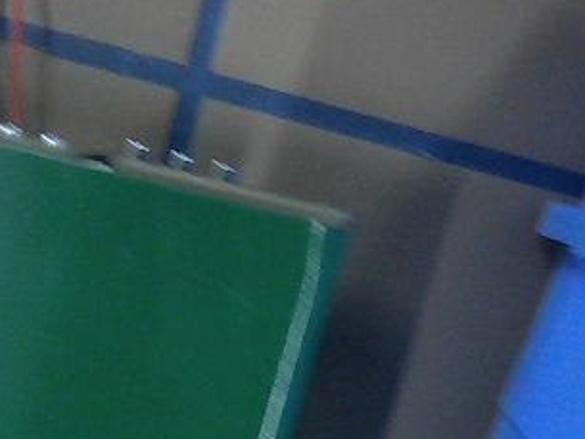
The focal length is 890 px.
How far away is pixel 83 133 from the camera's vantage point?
1.164ft

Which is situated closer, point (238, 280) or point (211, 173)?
point (238, 280)

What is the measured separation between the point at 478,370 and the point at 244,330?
4.81 inches

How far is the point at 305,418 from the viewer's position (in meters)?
0.36

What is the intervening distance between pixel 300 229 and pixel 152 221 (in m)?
0.05

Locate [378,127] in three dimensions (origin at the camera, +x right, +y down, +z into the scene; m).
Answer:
(0.034, -0.036, 0.357)

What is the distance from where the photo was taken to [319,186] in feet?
1.18

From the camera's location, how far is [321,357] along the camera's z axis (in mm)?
363

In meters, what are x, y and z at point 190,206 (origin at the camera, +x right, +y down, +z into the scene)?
(-0.032, -0.004, 0.285)

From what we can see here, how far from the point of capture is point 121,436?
29.0cm

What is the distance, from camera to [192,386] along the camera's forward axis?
28.9 centimetres

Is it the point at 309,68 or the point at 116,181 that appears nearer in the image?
the point at 116,181

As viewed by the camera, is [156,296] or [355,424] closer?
[156,296]

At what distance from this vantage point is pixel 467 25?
35.5cm

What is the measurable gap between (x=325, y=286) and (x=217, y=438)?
0.203ft

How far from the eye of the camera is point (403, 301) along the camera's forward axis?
36.2cm

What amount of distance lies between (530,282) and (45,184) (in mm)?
195

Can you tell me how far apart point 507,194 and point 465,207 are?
0.02 metres

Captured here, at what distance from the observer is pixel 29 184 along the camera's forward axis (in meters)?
0.28

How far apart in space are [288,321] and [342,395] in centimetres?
8.7

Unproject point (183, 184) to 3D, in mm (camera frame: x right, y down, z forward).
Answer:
(-35, -11, 285)
